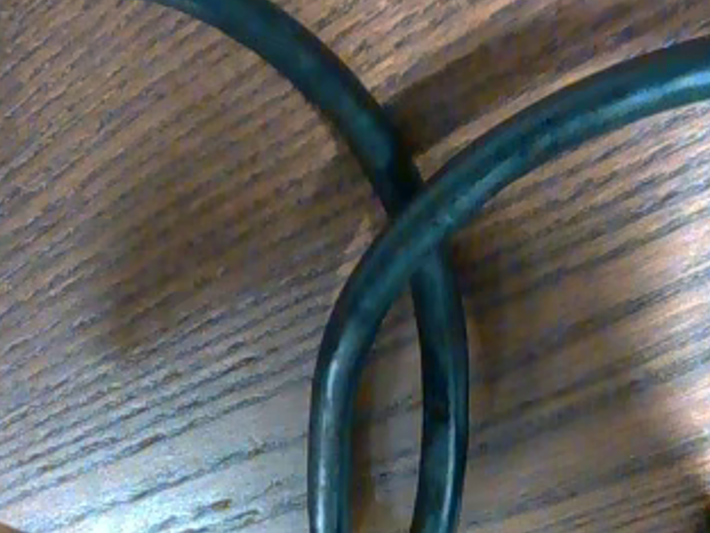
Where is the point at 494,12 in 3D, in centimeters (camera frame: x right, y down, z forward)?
(1.5, -2.7, 8.1)

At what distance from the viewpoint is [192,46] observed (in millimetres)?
89

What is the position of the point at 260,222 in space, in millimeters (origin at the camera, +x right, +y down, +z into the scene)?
(-12, -6, 94)

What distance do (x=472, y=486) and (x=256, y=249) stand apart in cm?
4.4

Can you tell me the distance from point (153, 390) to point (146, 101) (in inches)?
1.62

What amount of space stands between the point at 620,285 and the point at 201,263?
2.08 inches

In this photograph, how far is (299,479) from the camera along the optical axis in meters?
0.106

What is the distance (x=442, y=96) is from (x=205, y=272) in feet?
0.126

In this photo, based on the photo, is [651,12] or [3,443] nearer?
[651,12]

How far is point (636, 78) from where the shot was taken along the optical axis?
0.074 meters

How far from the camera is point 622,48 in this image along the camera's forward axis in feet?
0.262

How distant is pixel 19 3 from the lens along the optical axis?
3.61 inches

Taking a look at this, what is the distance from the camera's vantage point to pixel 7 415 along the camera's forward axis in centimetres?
11.4

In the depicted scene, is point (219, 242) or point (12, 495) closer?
point (219, 242)

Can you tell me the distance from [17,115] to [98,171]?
13 mm

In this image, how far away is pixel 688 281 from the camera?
0.282 feet

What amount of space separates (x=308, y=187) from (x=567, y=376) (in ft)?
0.131

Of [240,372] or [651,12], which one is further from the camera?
[240,372]

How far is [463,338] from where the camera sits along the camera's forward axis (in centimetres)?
9.1

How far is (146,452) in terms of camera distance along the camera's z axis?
0.362 feet

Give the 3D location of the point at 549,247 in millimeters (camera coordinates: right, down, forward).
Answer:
(23, -2, 88)
